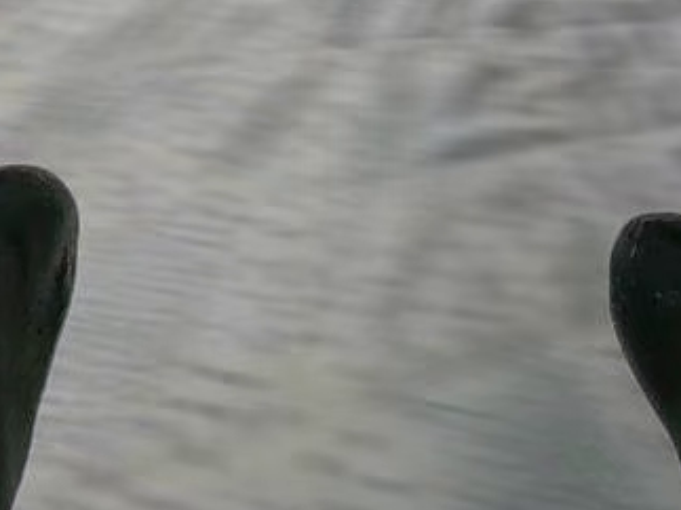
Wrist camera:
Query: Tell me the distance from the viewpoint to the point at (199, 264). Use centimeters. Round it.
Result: 32 centimeters from the camera.
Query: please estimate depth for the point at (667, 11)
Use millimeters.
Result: I'd say 553 millimeters.
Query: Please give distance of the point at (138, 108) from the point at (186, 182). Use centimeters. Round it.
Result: Around 5 centimeters.
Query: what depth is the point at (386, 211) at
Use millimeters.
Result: Estimated at 364 millimeters.
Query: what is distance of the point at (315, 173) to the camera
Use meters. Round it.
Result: The point at (315, 173) sits about 0.37 meters away.
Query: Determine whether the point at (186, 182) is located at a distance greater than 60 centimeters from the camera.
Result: no
